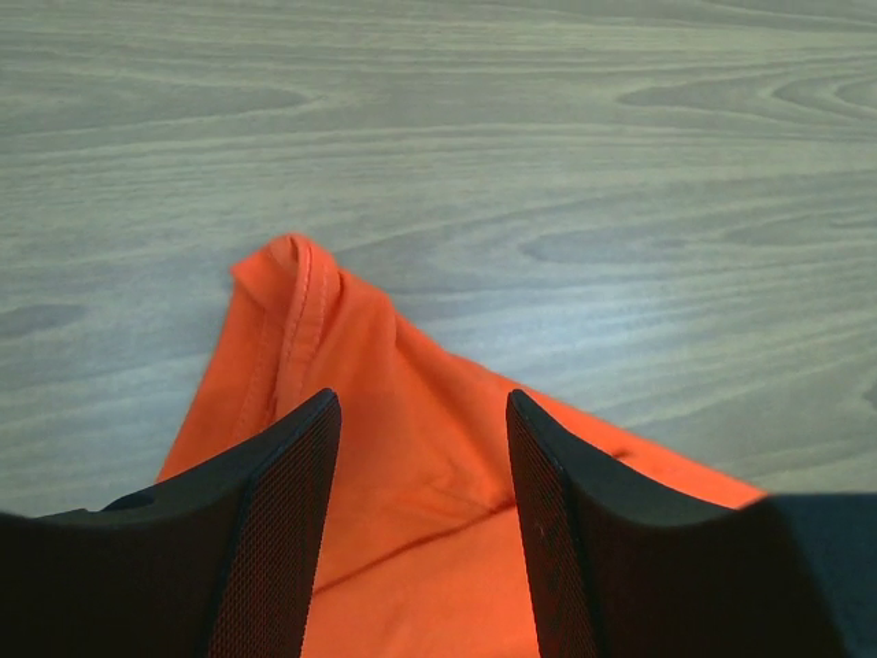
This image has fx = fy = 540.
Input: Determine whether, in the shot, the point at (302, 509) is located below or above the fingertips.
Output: below
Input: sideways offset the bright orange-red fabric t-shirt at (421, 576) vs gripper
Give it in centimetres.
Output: left: 0.3 centimeters
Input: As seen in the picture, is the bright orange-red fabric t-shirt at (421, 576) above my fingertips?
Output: no
